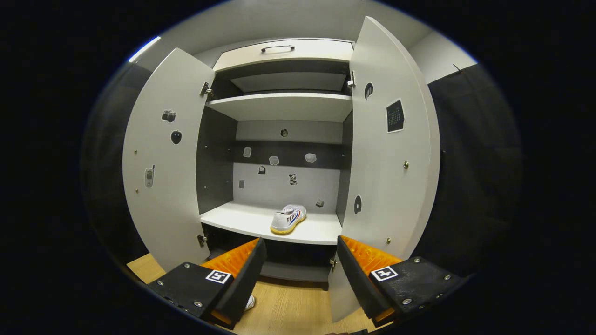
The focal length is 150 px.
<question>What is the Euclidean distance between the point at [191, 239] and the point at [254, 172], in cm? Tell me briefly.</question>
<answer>The Euclidean distance from the point at [191, 239] to the point at [254, 172] measures 46.3 cm.</answer>
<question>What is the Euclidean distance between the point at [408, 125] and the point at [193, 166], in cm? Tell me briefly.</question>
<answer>The Euclidean distance from the point at [408, 125] to the point at [193, 166] measures 55.2 cm.</answer>
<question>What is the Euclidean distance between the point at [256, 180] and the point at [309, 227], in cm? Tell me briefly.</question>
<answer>The Euclidean distance from the point at [256, 180] to the point at [309, 227] measures 37.0 cm.</answer>
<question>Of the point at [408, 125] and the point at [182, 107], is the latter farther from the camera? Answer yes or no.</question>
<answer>yes</answer>
